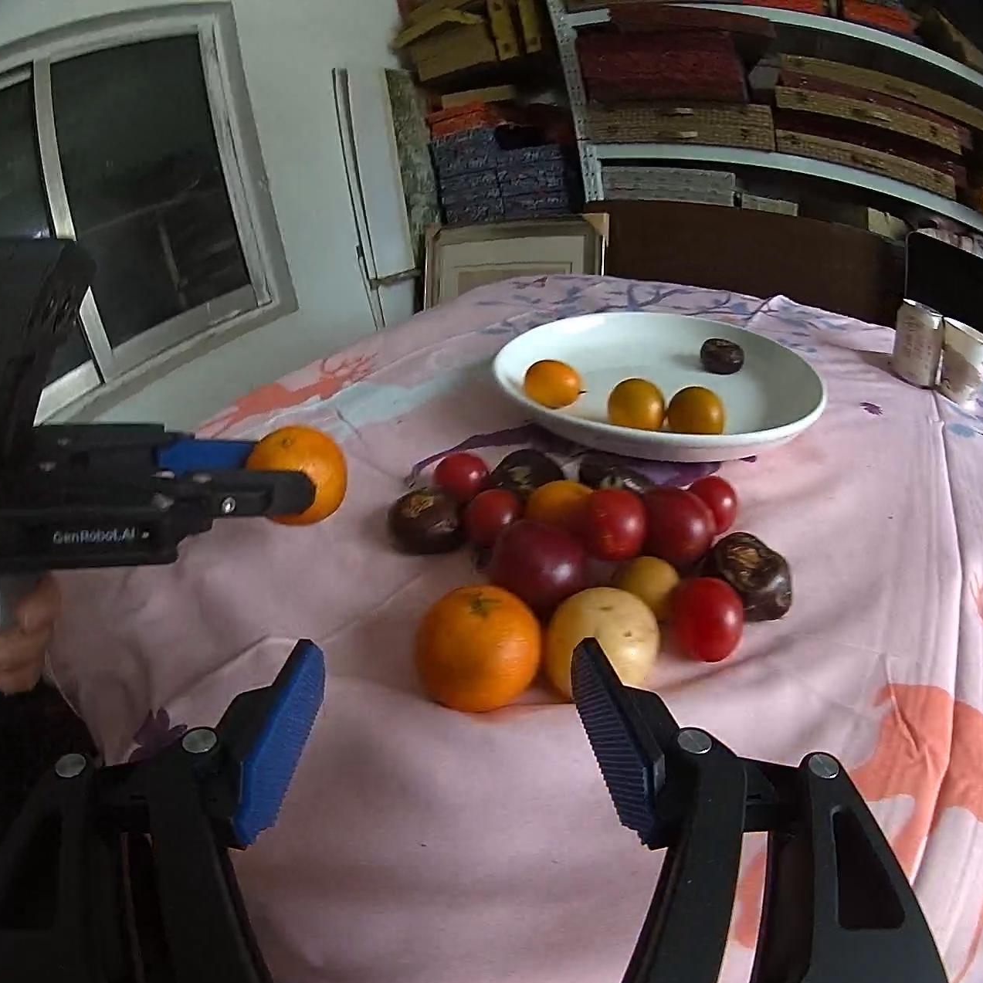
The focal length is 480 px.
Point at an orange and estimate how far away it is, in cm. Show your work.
Position in the image: (478, 639)
Opposite edges: (415, 648), (540, 648)
Size in pixels = 540 - 415 = 125 px
Real size ≈ 4.2 cm
Depth = focal length × real size / size in pixels = 480 × 4.2 / 125 = 16.1 cm
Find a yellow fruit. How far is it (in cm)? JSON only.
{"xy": [615, 618], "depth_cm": 15.0}
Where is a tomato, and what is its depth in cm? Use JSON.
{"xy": [706, 605], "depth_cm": 15.4}
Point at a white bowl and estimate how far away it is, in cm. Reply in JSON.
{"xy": [774, 398], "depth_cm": 29.2}
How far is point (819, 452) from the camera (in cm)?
25.1
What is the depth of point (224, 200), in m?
1.06
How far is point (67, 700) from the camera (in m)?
0.17
